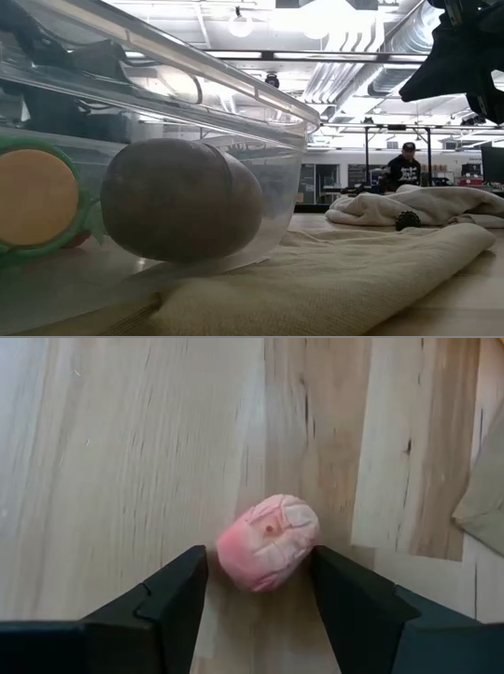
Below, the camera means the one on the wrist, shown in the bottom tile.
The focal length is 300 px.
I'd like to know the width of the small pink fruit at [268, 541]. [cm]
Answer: 3.5 centimeters
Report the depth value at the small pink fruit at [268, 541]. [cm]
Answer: 9.7 centimeters
